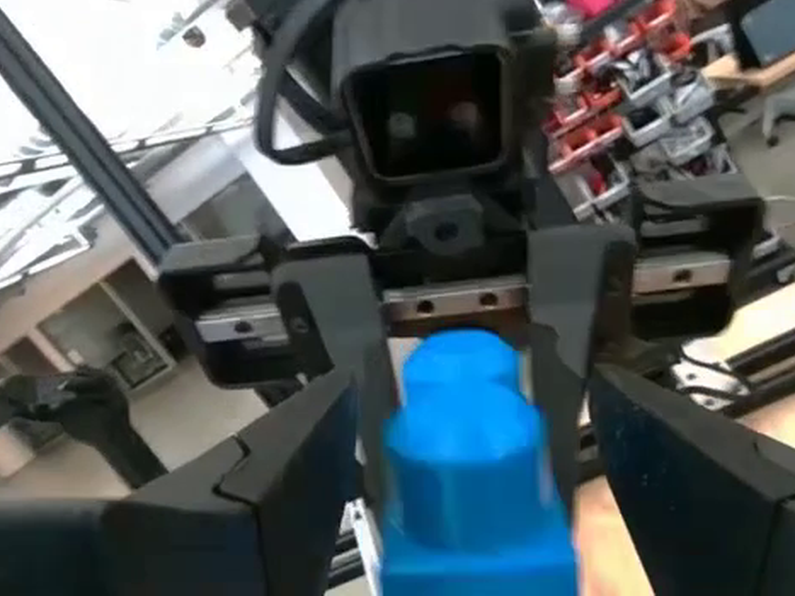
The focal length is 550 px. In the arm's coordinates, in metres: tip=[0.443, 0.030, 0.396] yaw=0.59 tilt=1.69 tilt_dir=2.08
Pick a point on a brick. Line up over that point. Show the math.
Brick: at (463, 433)
Spot straight below the gripper: (473, 386)
Gap right in the picture ~ -0.003 m
Gap up in the picture ~ -0.020 m
Picture right, in the arm's axes = (cos(yaw), sin(yaw)) = (cos(0.59), sin(0.59)) = (0.831, 0.556)
Picture up, in the arm's axes = (-sin(yaw), cos(yaw)) = (-0.556, 0.831)
Move = gap right * picture right + gap up * picture up = -0.003 * (0.831, 0.556) + (-0.020) * (-0.556, 0.831) = (0.009, -0.018) m
Goal = tip + move = (0.443, 0.030) + (0.009, -0.018) = (0.452, 0.012) m
Length of the move = sqrt(0.009**2 + (-0.018)**2) = 0.02012 m
Lined up to begin with (within 0.02 m)? 0.02012 >= 0.02, so no
